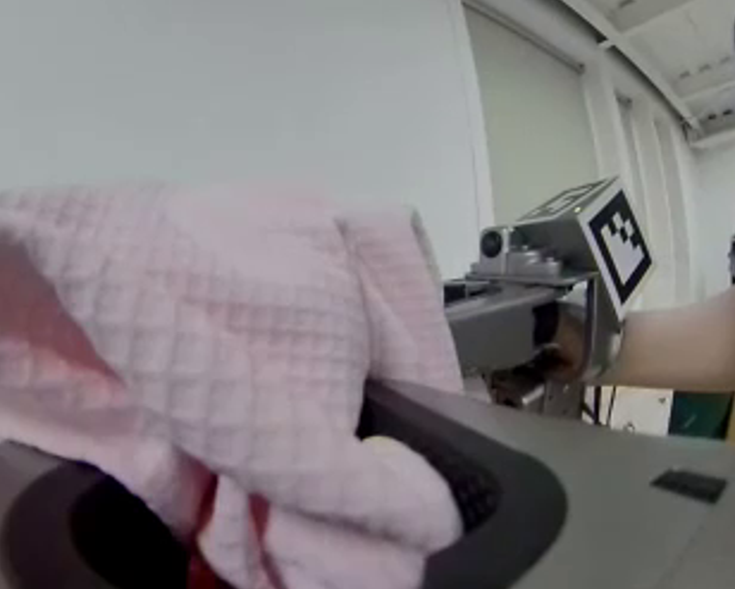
The distance from the camera to the spot at pixel 280,149 is 936 millimeters.
Of the spot at pixel 201,153 and the spot at pixel 437,110, the one nearer the lens is the spot at pixel 201,153.
Seen from the camera, the spot at pixel 554,22 lies at a depth of 1900 millimeters.
Taking depth into account, the spot at pixel 588,168 and the spot at pixel 437,110 are 1550 millimeters apart.
The estimated depth of the spot at pixel 118,65 from the camera is 670 millimeters.
When the spot at pixel 51,110 and the spot at pixel 588,168 are compared by distance to the camera, the closer is the spot at pixel 51,110.
Between the spot at pixel 554,22 and the spot at pixel 280,149, the distance is 2180 millimeters.
